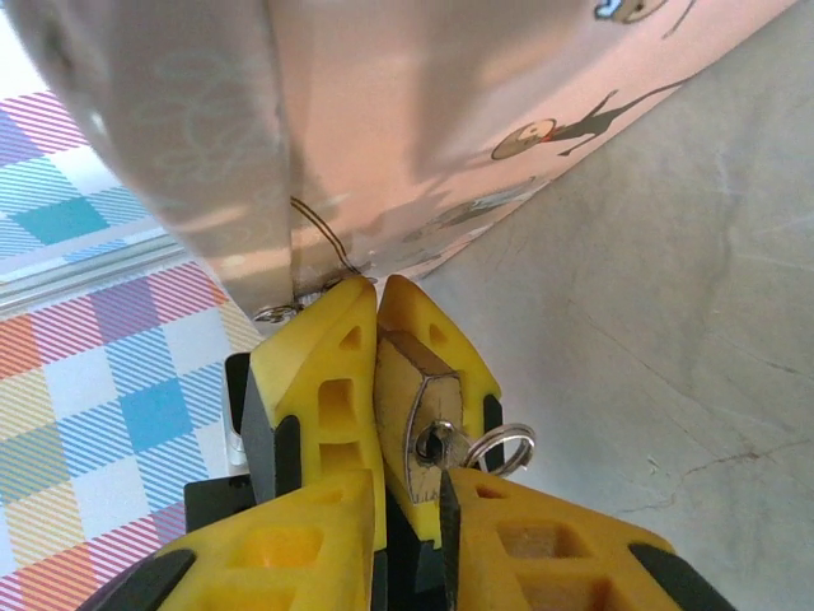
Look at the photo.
[request] Would the gripper's straight-line trajectory pass more than 30 mm from the padlock at pixel x=413, y=396? Yes or no?
[reply] No
[request] Is the straight-line separation between the key at pixel x=453, y=449 and the gripper's fingertips at most 30 mm? Yes or no?
[reply] Yes
